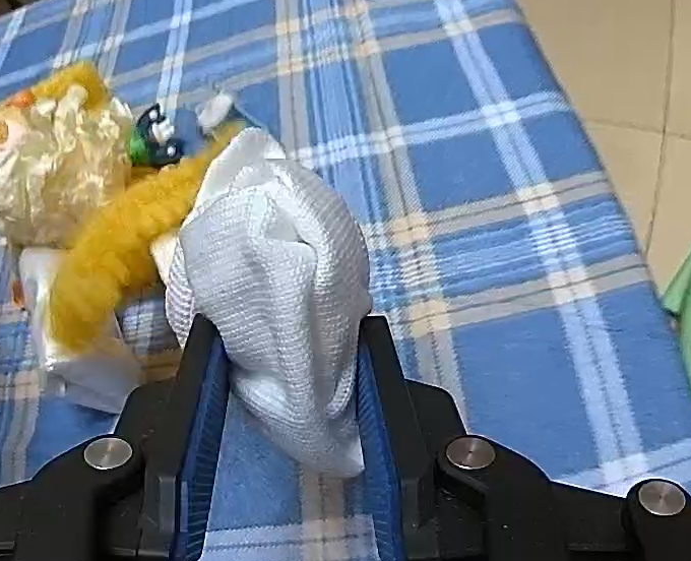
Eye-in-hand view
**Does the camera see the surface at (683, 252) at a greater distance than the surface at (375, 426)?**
Yes.

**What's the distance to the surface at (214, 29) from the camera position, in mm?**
In this image, the depth of the surface at (214, 29) is roughly 331 mm.

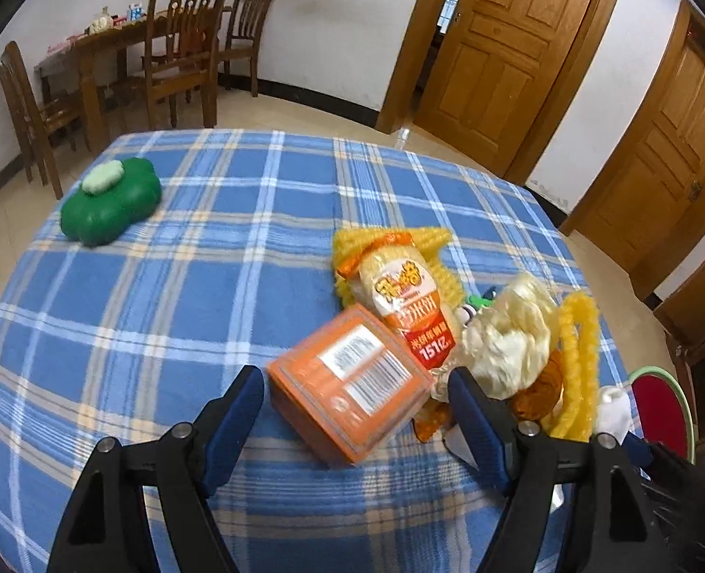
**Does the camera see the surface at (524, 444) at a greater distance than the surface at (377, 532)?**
No.

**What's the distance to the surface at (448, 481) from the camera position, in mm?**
In this image, the depth of the surface at (448, 481) is roughly 118 mm.

